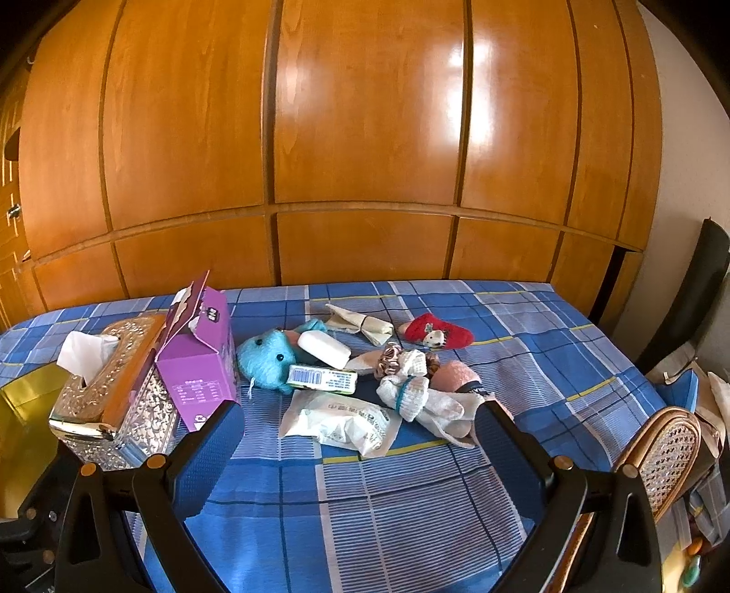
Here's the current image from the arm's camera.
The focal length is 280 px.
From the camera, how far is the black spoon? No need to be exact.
Not in frame
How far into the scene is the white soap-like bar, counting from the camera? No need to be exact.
About 12 in
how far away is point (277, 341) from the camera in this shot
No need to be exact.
About 12 in
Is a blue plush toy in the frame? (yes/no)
Yes
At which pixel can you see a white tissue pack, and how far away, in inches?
(342, 419), 10 in
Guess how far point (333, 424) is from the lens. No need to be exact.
About 10 in
